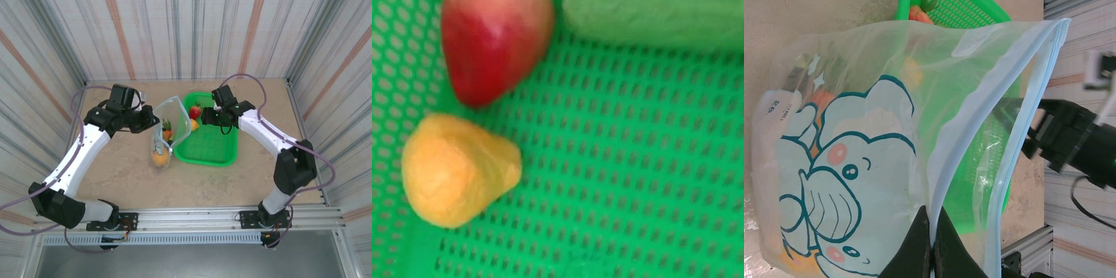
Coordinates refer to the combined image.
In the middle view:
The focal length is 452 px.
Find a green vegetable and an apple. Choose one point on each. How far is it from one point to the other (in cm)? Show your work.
Green vegetable: at (705, 9), depth ~ 19.7 cm
Apple: at (493, 26), depth ~ 21.1 cm
Offset in the image plane ~ 9.3 cm
Depth offset = 21.1 - 19.7 = 1.4 cm
Total distance = sqrt(offset in the image plane**2 + depth offset**2) = sqrt(9.3**2 + 1.4**2) = 9.4 cm
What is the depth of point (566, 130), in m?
0.245
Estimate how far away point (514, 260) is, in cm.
24.9
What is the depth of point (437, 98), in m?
0.257
